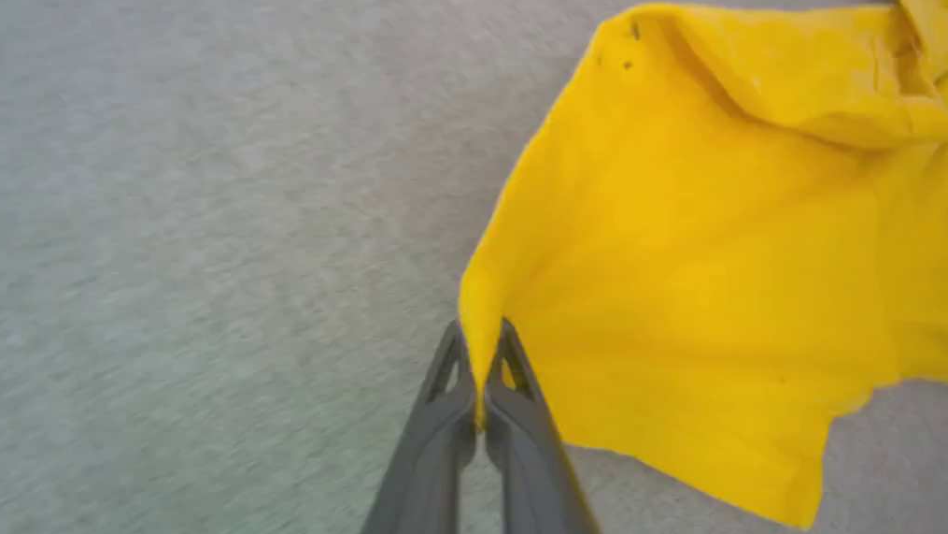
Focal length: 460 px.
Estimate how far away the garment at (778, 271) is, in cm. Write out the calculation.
Actual size ≈ 16.7 cm
Endpoints: (778, 11), (778, 521)
Size in pixels = 521 - 11 = 510 px
Distance from the camera = focal length × actual size / size in pixels = 460 × 16.7 / 510 = 15.1 cm
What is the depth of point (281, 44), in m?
0.14
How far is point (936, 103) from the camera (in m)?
0.14
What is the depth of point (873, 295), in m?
0.16
